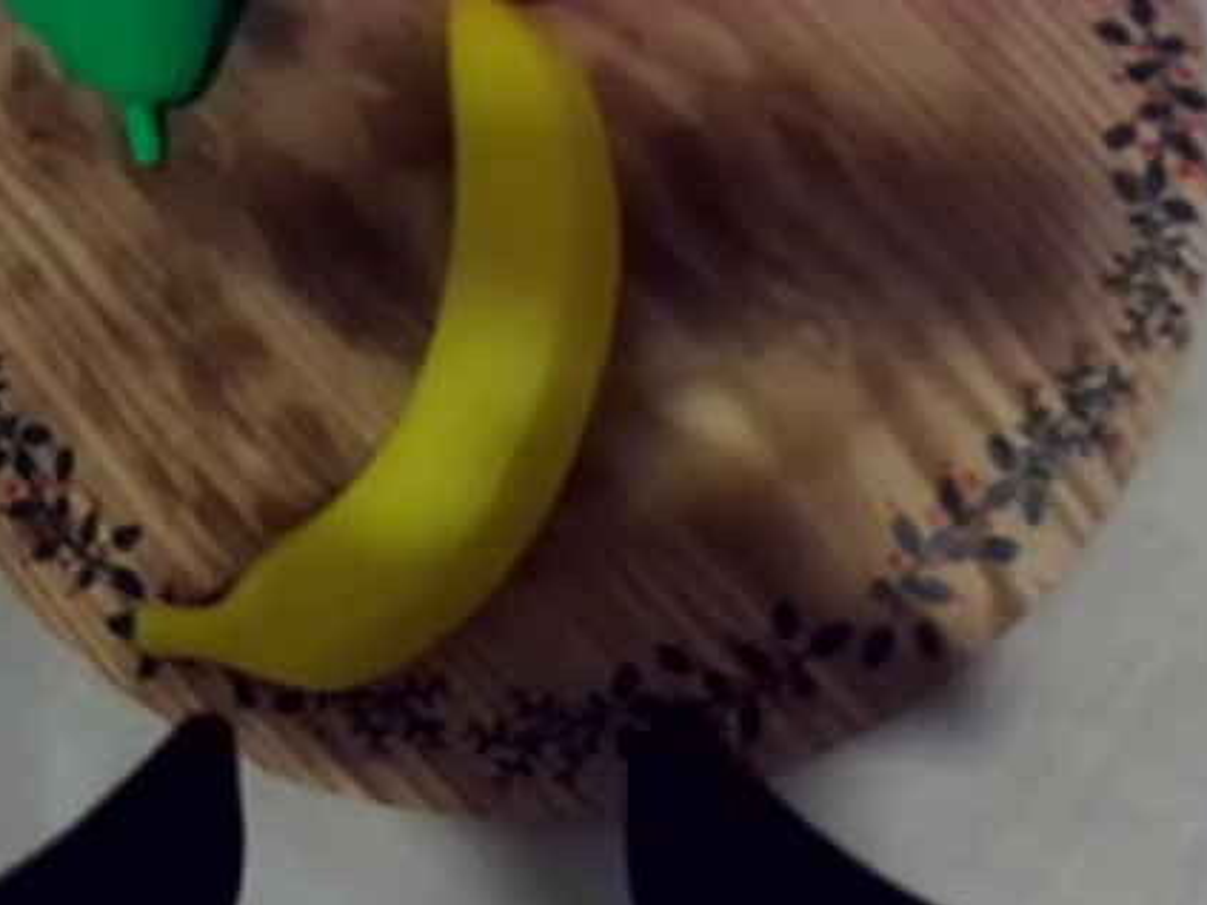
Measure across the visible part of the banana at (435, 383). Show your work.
True size ≈ 12.5 cm
Endpoints: (282, 684), (588, 87)
Size in pixels = √((588 − 282)² + (684 − 87)²) = 671 px
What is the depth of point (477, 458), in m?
0.19
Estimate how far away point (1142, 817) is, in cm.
20.5
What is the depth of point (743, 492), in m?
0.21
